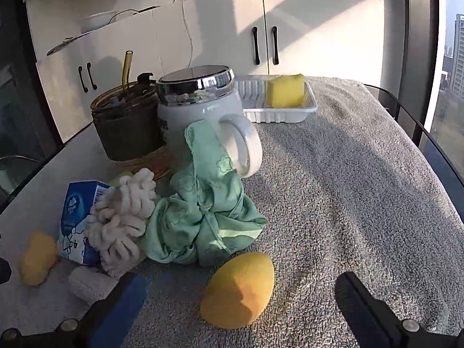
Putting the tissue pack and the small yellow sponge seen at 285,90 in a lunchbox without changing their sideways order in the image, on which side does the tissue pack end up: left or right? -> Left
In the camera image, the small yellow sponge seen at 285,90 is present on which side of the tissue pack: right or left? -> Right
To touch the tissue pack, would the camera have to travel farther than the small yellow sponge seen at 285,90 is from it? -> No
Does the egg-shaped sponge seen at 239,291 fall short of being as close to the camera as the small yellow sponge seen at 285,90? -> No
